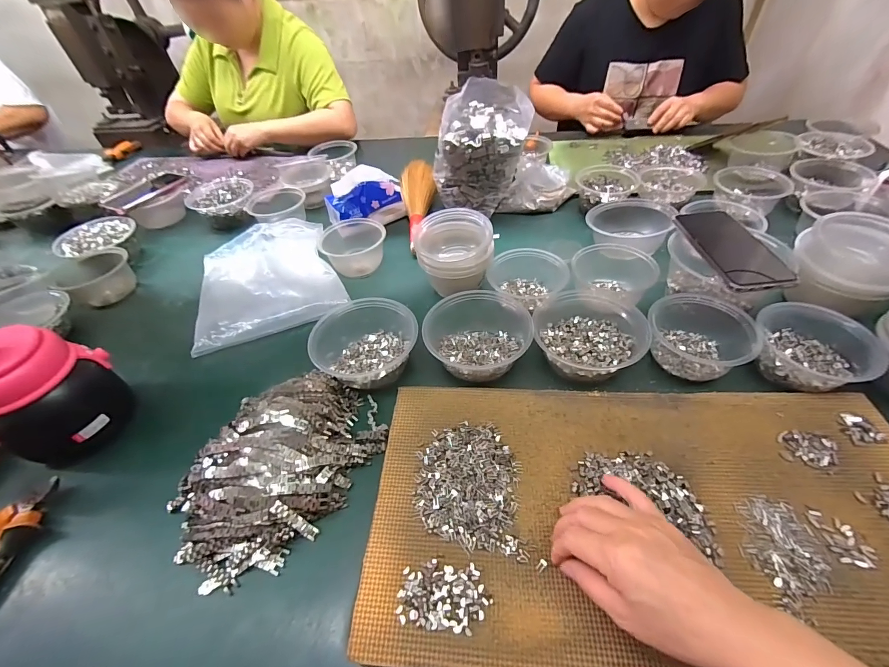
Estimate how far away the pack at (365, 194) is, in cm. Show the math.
Endpoints: (324, 199), (402, 199)
True span ≈ 15.5 cm
Span in the image = 402 - 324 = 78 px
Focal length ≈ 370 px
Depth = focal length * true span / span in the image = 370 * 15.5 / 78 = 73.5 cm
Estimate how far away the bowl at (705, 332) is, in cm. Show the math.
Endpoints: (651, 337), (762, 337)
True span ≈ 13.9 cm
Span in the image = 762 - 651 = 111 px
Depth = focal length * true span / span in the image = 370 * 13.9 / 111 = 46.3 cm
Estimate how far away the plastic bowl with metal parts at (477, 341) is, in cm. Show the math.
Endpoints: (421, 334), (533, 334)
True span ≈ 14.9 cm
Span in the image = 533 - 421 = 112 px
Depth = focal length * true span / span in the image = 370 * 14.9 / 112 = 49.2 cm
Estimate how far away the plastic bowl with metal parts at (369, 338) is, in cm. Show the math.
Endpoints: (307, 344), (416, 343)
True span ≈ 14.5 cm
Span in the image = sqrt((416 - 307)^2 + (344 - 343)^2) = 109 px
Depth = focal length * true span / span in the image = 370 * 14.5 / 109 = 49.2 cm
